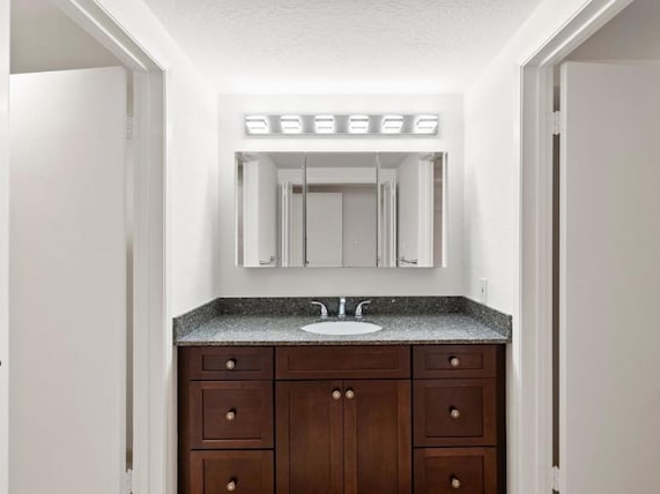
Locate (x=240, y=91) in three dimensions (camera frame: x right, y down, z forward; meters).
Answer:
(-0.51, -0.90, 2.72)

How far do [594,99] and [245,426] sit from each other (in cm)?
194

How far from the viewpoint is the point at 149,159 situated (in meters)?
1.93

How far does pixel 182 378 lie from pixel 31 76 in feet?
4.46

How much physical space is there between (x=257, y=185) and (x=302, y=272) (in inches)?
22.8

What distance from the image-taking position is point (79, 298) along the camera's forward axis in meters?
1.82

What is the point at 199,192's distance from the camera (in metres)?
2.43

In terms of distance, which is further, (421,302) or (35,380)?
(421,302)

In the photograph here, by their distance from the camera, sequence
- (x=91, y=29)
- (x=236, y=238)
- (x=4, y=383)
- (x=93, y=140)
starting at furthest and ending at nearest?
(x=236, y=238)
(x=93, y=140)
(x=91, y=29)
(x=4, y=383)

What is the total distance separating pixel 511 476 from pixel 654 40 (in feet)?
6.44

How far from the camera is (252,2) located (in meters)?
1.74

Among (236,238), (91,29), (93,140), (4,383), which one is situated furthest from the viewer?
(236,238)

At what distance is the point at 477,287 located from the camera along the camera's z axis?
8.14 feet

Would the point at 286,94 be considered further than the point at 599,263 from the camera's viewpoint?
Yes

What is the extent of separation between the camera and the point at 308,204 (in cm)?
273

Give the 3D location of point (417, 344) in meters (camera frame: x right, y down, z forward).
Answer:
(0.39, 0.44, 2.07)

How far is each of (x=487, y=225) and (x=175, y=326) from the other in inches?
61.7

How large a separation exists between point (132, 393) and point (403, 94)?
2118 mm

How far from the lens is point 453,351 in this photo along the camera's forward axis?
2074 millimetres

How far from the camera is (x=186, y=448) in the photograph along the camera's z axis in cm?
207

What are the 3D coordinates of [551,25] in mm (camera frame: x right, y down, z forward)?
(786, -784, 1630)

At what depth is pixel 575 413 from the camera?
5.69 feet
